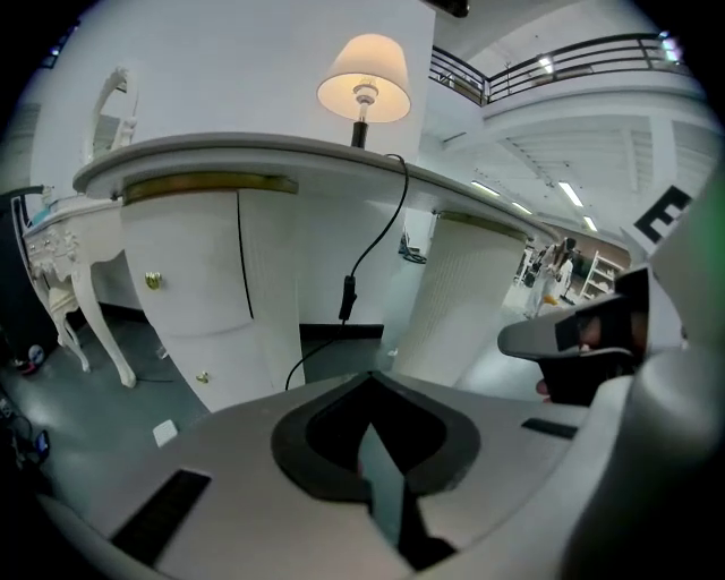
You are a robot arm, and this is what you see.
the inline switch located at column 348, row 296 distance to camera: 22.1 cm
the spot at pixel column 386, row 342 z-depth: 97.0 cm
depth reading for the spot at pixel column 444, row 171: 299.9 cm
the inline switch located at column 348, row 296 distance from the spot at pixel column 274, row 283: 19.0 cm
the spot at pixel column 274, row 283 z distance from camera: 32.2 cm
